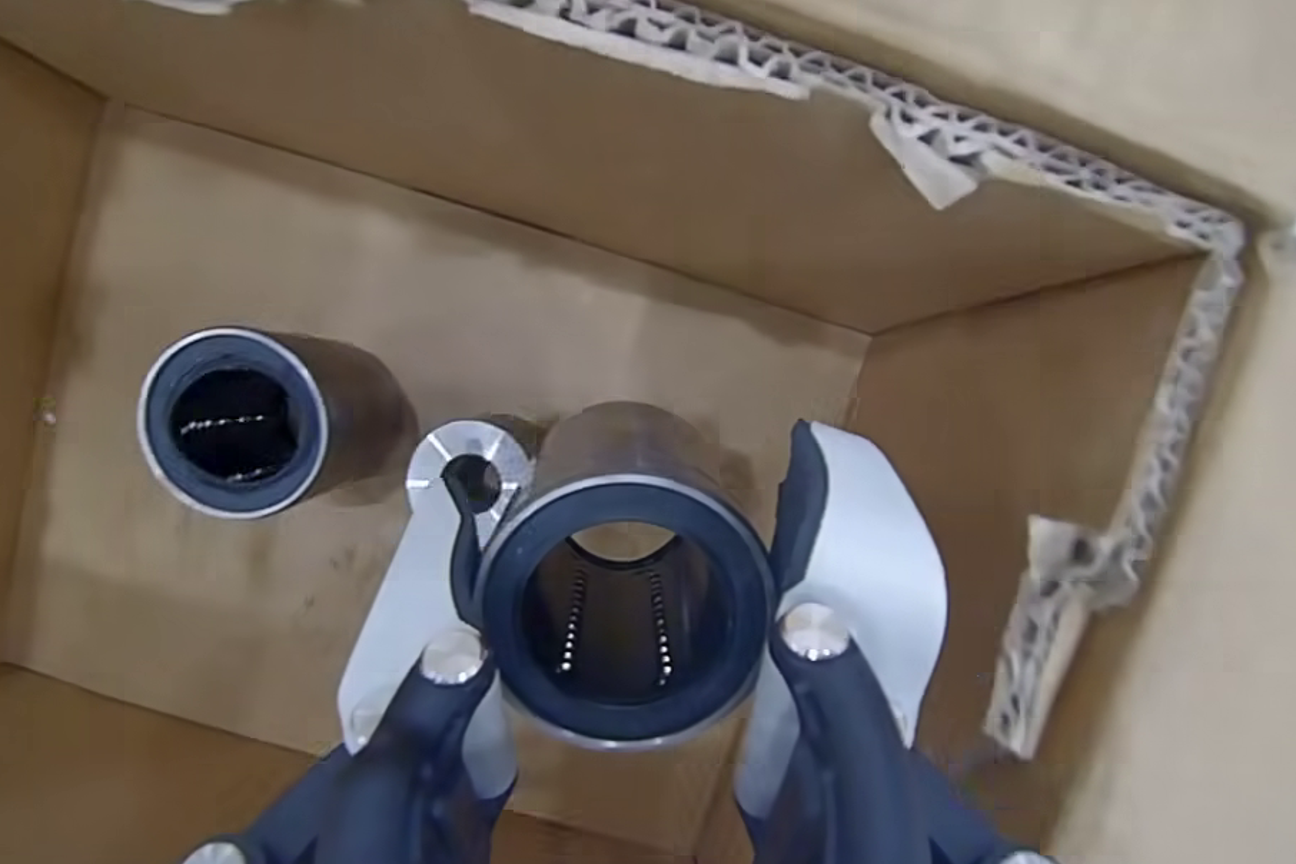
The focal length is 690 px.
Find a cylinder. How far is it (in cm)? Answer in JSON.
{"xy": [251, 425], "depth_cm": 20.8}
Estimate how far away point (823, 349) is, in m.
0.24
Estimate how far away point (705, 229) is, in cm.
17.8
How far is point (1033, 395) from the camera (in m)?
0.14
